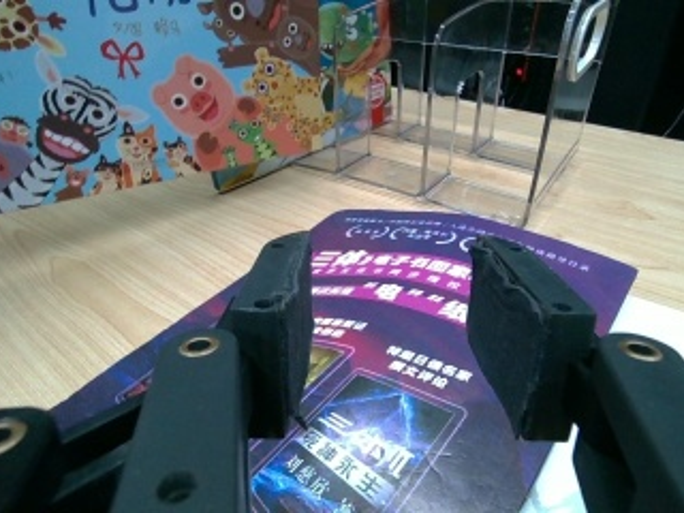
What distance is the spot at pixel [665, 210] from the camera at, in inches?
13.2 inches
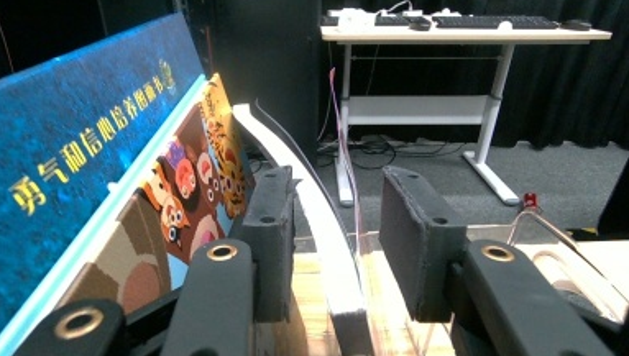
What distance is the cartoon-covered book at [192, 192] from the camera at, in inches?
5.4 inches
